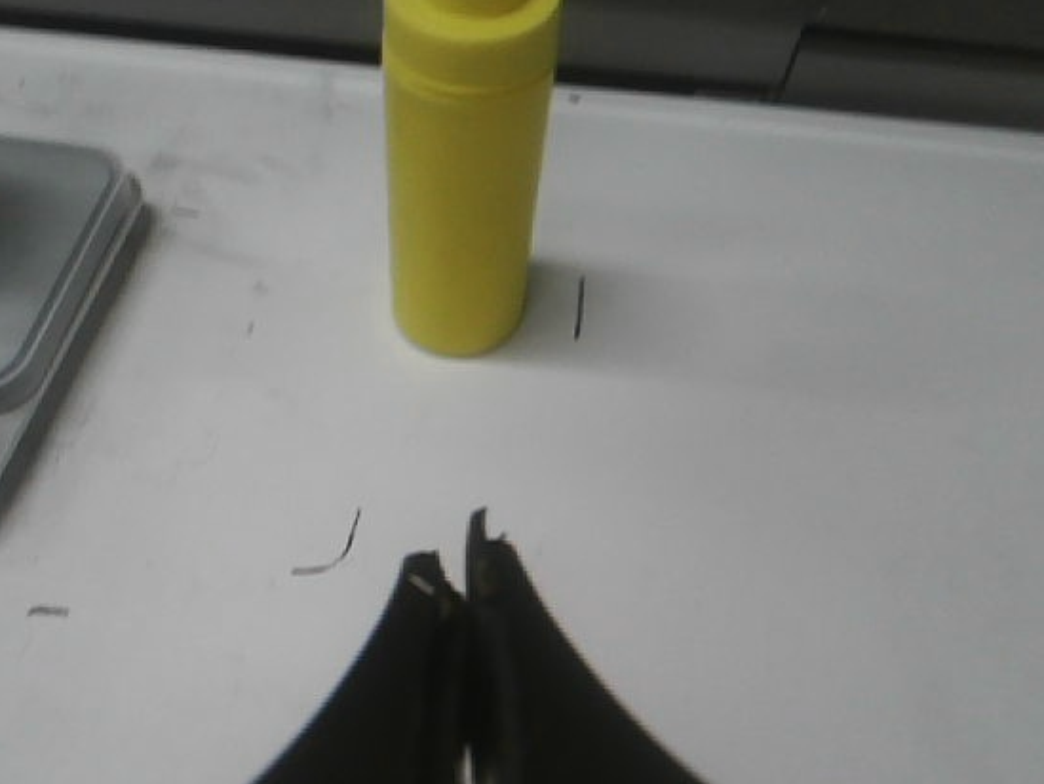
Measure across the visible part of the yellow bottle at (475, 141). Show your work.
Actual span ≈ 5.9 cm
Edge pixels: (386, 137), (542, 145)
Apparent span = √((542 - 386)² + (145 - 137)²) = 156 px
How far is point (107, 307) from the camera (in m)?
0.45
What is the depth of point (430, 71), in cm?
30.9
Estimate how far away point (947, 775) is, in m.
0.32
